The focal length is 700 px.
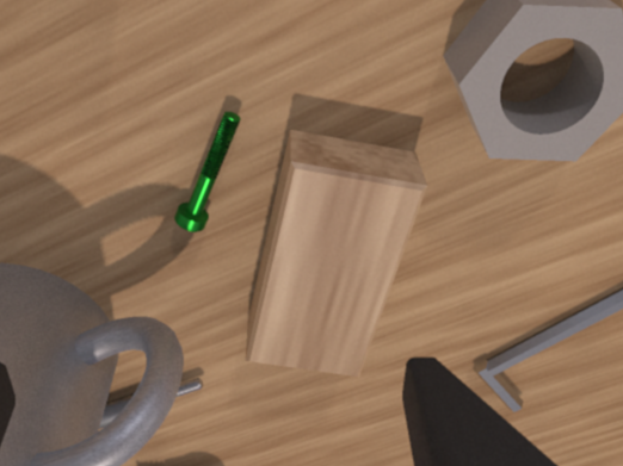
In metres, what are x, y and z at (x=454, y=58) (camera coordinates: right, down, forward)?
(0.036, -0.044, 0.176)

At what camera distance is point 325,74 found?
186mm

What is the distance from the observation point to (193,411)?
255mm

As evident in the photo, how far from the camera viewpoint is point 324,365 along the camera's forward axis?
21.5 cm

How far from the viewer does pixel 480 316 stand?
0.234 metres

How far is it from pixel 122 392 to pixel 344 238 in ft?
0.368

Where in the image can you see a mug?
(43,377)

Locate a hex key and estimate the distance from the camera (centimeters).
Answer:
(559, 334), 23.2 centimeters

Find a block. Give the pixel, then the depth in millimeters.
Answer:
(332,252), 192 millimeters

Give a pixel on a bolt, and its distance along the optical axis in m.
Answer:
[208, 176], 0.194 m

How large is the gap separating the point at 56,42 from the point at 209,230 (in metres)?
0.069

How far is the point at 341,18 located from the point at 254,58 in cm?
2.5

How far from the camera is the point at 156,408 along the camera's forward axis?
17.1cm

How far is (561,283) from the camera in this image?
0.227 metres

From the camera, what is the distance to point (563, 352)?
0.801ft

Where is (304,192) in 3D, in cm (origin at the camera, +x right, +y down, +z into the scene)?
(-0.2, -1.1, 18.1)

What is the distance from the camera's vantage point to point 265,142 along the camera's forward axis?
196 millimetres

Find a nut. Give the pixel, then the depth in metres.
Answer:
[578,94], 0.179 metres

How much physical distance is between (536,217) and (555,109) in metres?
0.041
